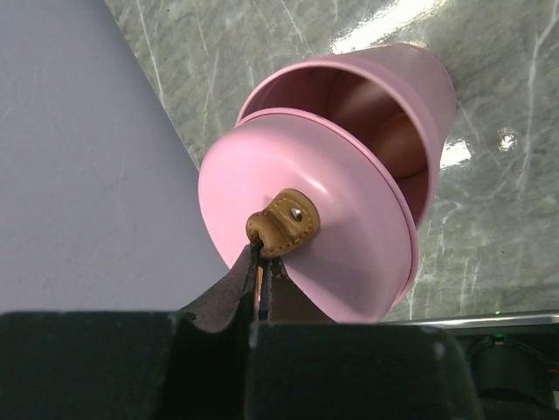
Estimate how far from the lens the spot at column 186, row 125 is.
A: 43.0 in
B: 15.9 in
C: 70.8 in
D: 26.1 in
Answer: B: 15.9 in
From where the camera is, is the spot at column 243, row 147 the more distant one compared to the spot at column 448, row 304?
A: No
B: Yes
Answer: A: No
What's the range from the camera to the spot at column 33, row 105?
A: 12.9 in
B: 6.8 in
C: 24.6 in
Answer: A: 12.9 in
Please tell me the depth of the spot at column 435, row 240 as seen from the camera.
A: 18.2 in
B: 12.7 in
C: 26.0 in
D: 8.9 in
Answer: B: 12.7 in
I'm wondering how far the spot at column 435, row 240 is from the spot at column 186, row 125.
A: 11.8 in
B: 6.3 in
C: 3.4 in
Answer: A: 11.8 in
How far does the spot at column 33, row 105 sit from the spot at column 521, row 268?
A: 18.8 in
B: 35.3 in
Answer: A: 18.8 in
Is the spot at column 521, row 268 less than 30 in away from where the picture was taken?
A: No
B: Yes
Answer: B: Yes
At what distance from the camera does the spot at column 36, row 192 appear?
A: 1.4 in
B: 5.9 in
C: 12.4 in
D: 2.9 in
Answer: C: 12.4 in
